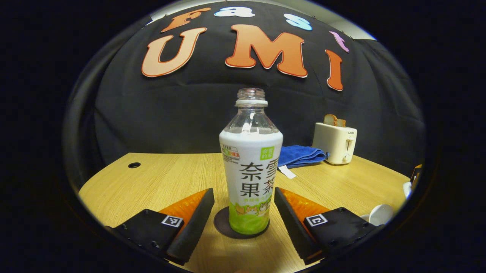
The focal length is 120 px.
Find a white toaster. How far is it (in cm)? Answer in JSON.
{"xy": [335, 137], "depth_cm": 34.8}
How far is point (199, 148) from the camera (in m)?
0.470
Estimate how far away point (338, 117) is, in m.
0.487
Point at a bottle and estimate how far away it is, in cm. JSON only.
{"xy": [250, 135], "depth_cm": 9.2}
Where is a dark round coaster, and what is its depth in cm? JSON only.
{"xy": [221, 218], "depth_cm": 15.2}
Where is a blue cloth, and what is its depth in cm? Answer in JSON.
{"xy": [297, 156], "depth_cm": 38.0}
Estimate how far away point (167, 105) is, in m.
0.384
